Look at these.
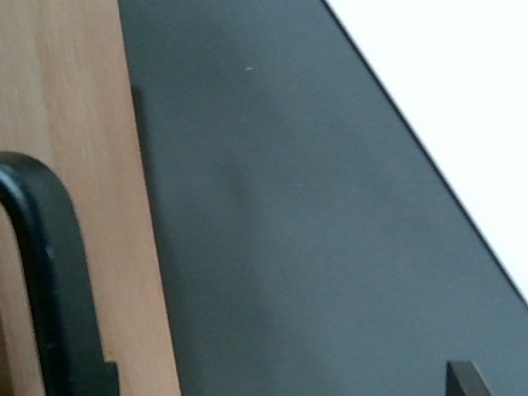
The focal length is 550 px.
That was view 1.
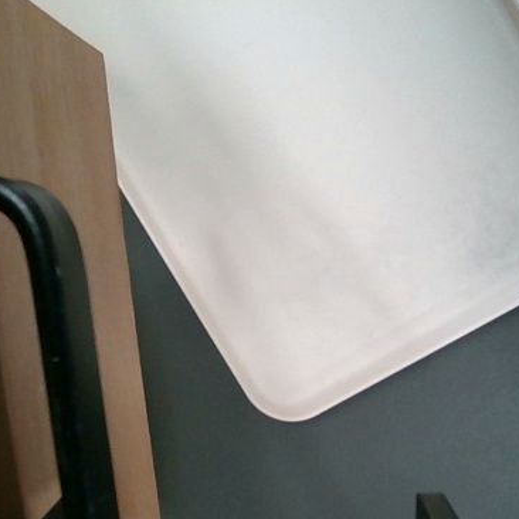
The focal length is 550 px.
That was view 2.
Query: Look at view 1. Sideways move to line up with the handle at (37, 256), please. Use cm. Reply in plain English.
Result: Estimate: 4.4 cm to the left.
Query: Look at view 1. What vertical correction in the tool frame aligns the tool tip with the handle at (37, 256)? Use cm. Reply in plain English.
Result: Moving 4.5 cm up aligns it.
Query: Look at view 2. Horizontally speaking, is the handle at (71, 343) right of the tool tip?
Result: No
